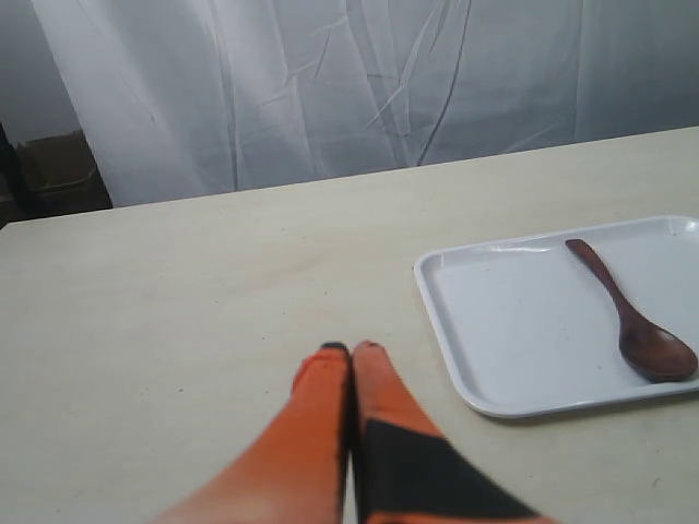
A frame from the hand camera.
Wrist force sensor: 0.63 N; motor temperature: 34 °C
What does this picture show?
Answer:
An orange and black gripper reaches over a pale tabletop, with a white tray holding a brown spoon on the right and a pale plastic sheet hanging behind.
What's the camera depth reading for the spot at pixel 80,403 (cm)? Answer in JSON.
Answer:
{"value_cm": 41.0}
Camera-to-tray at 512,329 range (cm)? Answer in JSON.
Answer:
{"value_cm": 41.1}
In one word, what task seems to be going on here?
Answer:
Grasping
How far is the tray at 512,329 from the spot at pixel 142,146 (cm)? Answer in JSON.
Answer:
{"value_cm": 62.7}
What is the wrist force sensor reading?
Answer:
0.63 N
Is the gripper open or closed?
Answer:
The gripper looks closed or nearly closed.
